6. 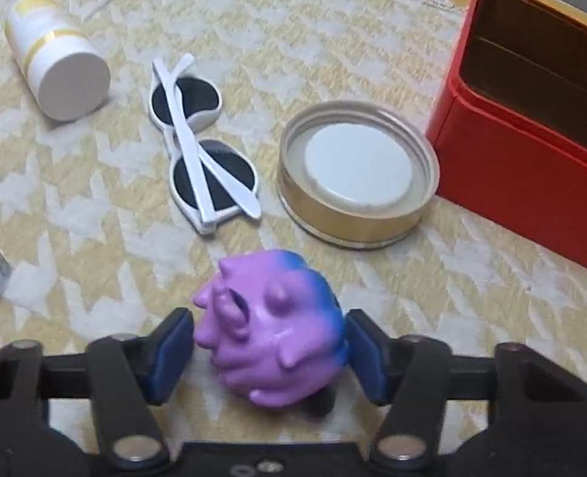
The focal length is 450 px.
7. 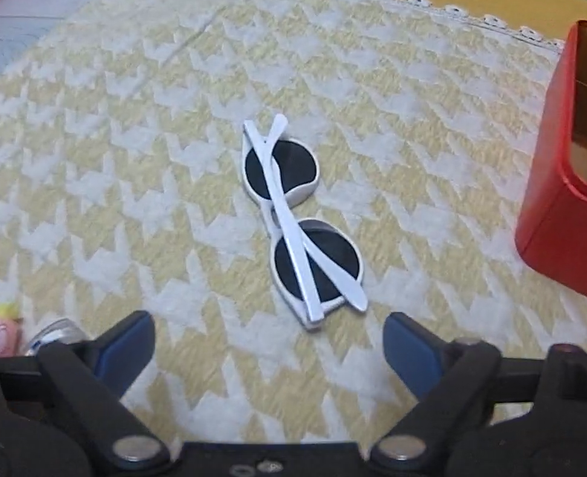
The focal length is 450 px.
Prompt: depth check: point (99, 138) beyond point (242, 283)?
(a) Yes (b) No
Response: a

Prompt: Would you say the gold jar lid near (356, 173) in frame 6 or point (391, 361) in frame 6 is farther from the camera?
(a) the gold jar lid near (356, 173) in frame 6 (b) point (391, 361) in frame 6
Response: a

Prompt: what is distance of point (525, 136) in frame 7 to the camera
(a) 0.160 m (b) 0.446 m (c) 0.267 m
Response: c

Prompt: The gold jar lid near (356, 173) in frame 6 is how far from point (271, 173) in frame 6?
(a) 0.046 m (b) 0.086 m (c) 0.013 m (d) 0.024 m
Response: a

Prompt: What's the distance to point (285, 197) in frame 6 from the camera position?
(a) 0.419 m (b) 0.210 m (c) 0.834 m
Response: b

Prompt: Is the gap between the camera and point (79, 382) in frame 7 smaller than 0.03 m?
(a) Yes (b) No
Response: b

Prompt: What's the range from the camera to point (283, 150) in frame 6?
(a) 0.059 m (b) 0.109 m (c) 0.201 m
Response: c

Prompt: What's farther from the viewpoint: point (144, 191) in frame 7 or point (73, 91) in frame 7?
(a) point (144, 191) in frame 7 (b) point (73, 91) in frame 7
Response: b

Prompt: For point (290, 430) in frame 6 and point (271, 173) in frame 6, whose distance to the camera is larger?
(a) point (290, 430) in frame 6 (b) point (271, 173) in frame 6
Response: b

